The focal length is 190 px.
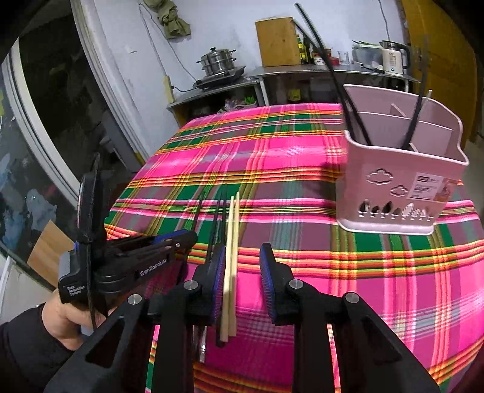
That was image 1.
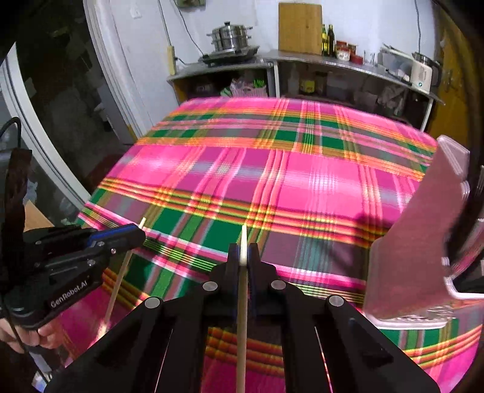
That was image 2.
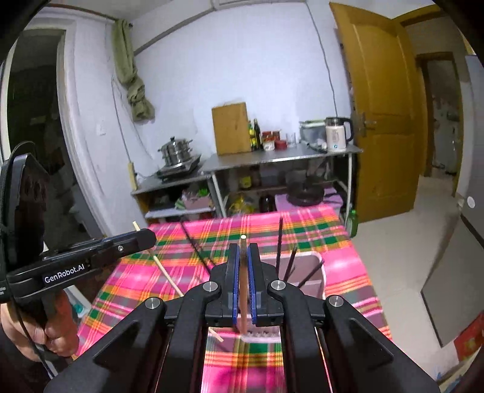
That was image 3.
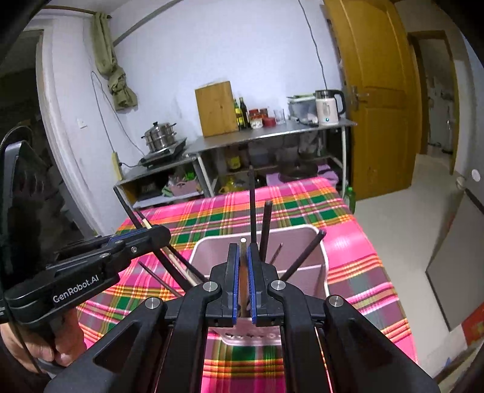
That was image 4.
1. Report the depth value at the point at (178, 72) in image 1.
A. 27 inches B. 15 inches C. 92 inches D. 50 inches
D
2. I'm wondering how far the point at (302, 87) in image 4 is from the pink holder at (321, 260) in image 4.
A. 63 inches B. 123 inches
A
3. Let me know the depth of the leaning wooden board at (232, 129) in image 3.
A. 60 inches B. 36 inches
A
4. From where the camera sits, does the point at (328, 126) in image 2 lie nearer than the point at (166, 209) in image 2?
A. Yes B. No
B
